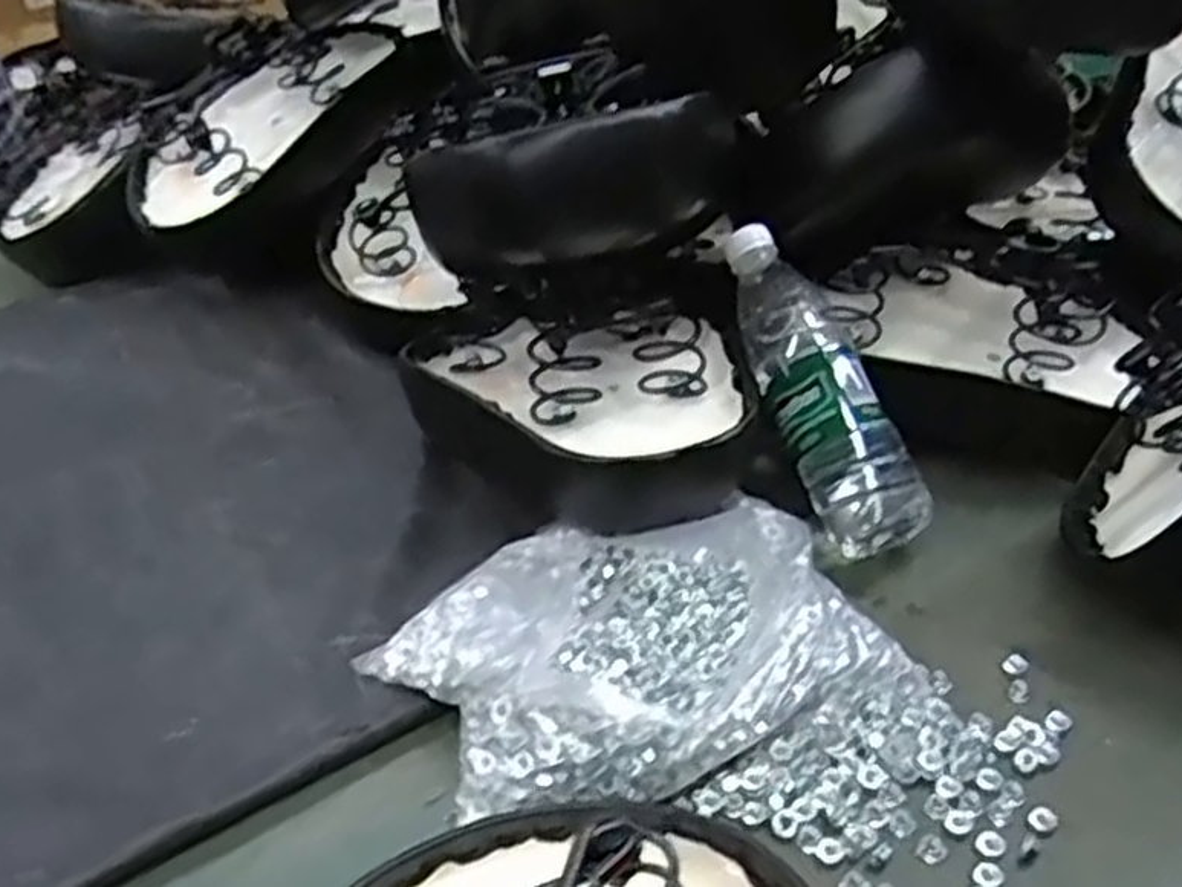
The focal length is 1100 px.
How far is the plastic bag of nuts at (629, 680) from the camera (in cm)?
58.1
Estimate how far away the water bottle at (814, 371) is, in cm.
70.5
